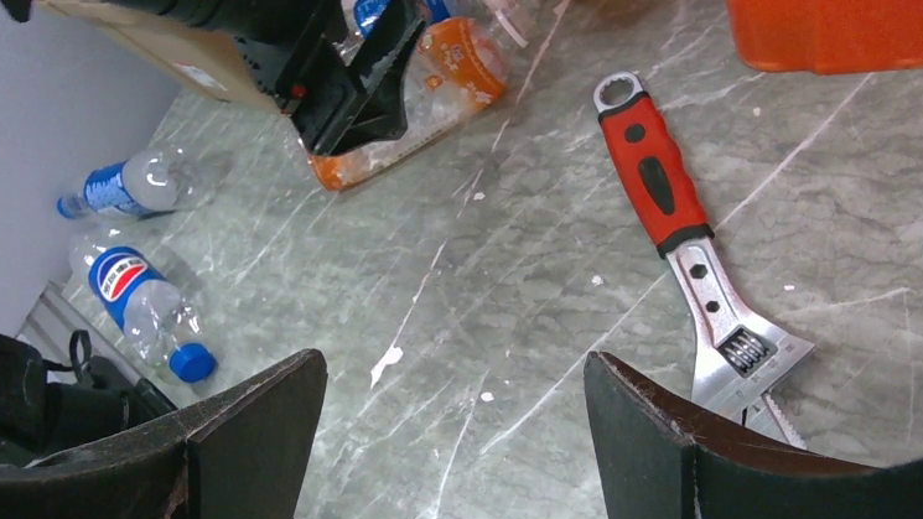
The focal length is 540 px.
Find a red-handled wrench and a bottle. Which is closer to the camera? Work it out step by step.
Red-handled wrench: pixel (748, 352), depth ≈ 25.2 cm
Bottle: pixel (154, 312), depth ≈ 46.1 cm
Depths: 25.2 < 46.1
Closer: red-handled wrench
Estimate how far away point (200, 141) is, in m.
0.600
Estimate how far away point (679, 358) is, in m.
0.277
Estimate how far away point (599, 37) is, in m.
0.377
